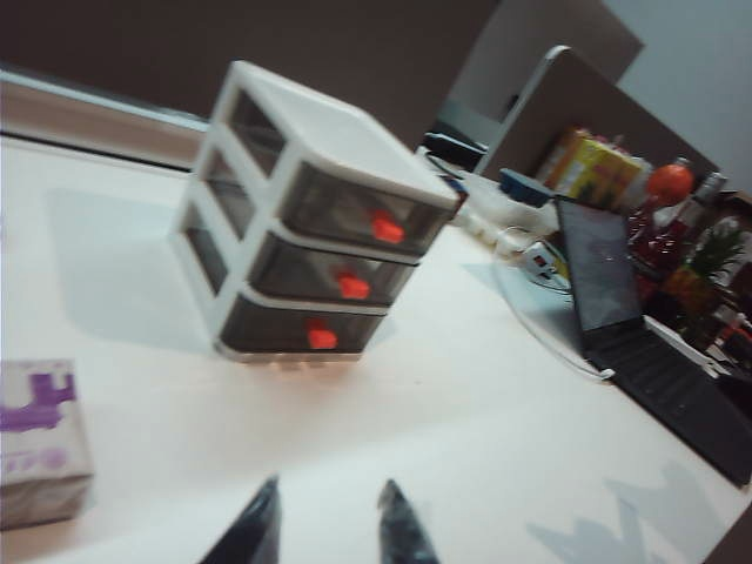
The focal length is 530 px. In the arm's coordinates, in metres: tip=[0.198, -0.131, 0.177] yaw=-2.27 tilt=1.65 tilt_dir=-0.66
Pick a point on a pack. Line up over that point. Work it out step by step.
Pack: pixel (38, 441)
Spot straight below the gripper: below the picture
Error right in the picture: about -0.092 m
Error up in the picture: about 0.107 m
Picture right, in the arm's axes = (cos(yaw), sin(yaw)) = (cos(-2.27), sin(-2.27)) = (-0.644, -0.765)
Picture up, in the arm's axes = (-sin(yaw), cos(yaw)) = (0.765, -0.644)
Move = error right * picture right + error up * picture up = -0.092 * (-0.644, -0.765) + 0.107 * (0.765, -0.644) = (0.141, 0.001) m
Target = tip + move = (0.198, -0.131) + (0.141, 0.001) = (0.339, -0.130) m
Length of the move = sqrt(0.141^2 + 0.001^2) = 0.141 m
Already lined up (within 0.02 m)? 0.141 >= 0.02, so no
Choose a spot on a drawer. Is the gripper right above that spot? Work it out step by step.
Drawer: pixel (319, 225)
Spot straight below the gripper: below the picture
Error right in the picture: about -0.020 m
Error up in the picture: about 0.254 m
Picture right, in the arm's axes = (cos(yaw), sin(yaw)) = (cos(-2.27), sin(-2.27)) = (-0.644, -0.765)
Picture up, in the arm's axes = (-sin(yaw), cos(yaw)) = (0.765, -0.644)
Move = error right * picture right + error up * picture up = -0.020 * (-0.644, -0.765) + 0.254 * (0.765, -0.644) = (0.207, -0.148) m
Target = tip + move = (0.198, -0.131) + (0.207, -0.148) = (0.405, -0.279) m
Length of the move = sqrt(0.207^2 + (-0.148)^2) = 0.254 m
Lined up (within 0.02 m)? 0.254 >= 0.02, so no
